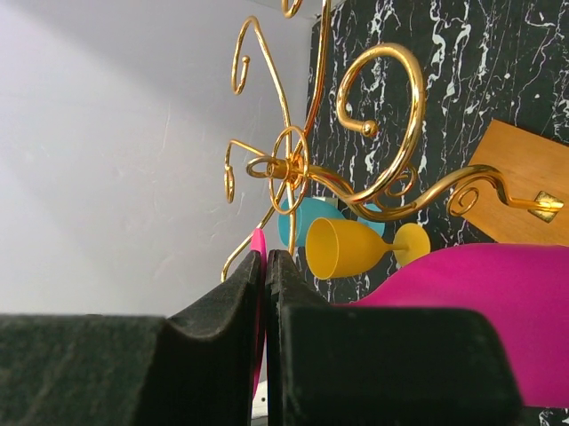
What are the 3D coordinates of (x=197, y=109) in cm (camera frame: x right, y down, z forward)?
(-19.5, -23.9, 77.9)

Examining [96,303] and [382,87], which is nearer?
[382,87]

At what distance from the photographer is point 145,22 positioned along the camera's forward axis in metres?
0.715

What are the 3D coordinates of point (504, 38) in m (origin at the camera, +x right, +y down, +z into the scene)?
(0.267, -0.216, 0.420)

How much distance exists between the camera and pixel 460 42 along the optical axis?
0.476 meters

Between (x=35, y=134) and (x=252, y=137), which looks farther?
(x=252, y=137)

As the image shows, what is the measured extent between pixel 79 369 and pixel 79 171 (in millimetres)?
778

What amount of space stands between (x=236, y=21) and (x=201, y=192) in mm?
399

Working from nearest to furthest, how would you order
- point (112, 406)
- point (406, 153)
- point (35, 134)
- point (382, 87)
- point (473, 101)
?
point (112, 406) < point (406, 153) < point (473, 101) < point (382, 87) < point (35, 134)

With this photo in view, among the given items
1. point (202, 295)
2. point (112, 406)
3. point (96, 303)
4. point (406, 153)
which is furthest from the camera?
point (202, 295)

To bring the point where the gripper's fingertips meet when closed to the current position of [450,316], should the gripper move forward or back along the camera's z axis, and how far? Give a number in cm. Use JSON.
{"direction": "back", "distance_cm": 11.5}

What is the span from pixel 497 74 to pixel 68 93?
2.388 ft

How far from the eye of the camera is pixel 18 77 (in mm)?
635

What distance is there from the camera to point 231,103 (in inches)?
31.92

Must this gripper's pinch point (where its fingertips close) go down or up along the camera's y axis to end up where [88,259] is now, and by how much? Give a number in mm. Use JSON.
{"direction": "down", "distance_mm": 73}

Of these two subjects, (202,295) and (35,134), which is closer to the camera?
(35,134)

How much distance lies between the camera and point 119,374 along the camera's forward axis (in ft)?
0.097

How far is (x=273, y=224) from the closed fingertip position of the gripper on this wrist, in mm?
736

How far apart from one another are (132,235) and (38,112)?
0.291 meters

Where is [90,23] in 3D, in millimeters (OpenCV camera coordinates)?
(-380, -377, 674)

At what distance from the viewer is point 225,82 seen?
2.623ft

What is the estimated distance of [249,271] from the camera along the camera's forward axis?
11.2 cm

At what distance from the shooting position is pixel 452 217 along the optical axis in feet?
1.563

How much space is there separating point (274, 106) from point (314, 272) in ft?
1.694

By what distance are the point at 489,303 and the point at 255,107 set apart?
76.8 cm

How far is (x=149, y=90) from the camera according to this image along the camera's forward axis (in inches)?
28.85

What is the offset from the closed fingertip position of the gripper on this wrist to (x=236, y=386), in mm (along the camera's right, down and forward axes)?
(-2, 18, -79)
